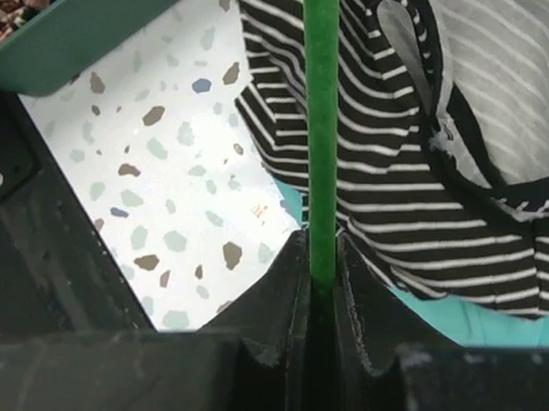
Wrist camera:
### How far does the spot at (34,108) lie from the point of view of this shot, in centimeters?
46.4

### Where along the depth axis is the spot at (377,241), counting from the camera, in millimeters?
260

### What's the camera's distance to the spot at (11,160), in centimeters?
45.6

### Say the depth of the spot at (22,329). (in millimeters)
439

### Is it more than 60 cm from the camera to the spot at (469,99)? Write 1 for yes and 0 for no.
0

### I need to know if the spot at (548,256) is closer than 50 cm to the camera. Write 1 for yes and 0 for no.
1

